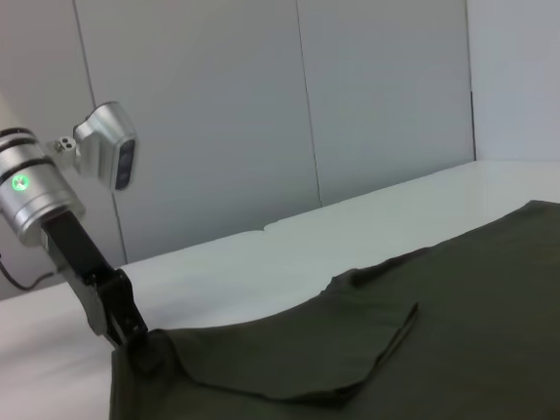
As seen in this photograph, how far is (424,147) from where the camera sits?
1.290m

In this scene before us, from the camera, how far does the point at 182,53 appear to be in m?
1.025

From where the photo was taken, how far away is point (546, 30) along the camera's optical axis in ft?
3.707

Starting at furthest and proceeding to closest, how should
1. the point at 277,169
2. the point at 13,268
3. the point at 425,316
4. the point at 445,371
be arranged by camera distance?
the point at 277,169 > the point at 13,268 > the point at 425,316 > the point at 445,371

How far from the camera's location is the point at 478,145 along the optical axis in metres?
1.335

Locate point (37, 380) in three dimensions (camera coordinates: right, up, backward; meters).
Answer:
(-0.222, -0.156, -0.548)

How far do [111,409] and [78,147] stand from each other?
275 mm

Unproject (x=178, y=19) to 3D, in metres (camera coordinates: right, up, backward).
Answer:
(-0.174, 0.326, -1.015)

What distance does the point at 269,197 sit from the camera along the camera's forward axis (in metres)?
1.137

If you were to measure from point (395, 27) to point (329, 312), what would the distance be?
0.821 metres

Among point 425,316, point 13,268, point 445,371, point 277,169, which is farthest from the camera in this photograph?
point 277,169

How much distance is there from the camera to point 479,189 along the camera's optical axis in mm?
1056

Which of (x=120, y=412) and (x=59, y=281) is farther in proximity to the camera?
(x=59, y=281)

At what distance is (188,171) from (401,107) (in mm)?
489

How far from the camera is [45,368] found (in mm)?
574

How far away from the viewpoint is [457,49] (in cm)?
128.3

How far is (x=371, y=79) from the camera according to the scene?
47.58 inches

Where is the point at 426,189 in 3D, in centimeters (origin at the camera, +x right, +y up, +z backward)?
(28.1, 3.9, -113.5)

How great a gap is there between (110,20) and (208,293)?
51.4 centimetres

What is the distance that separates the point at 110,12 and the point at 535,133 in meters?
0.846

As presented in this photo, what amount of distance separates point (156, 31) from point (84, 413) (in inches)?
27.66

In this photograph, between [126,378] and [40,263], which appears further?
[40,263]
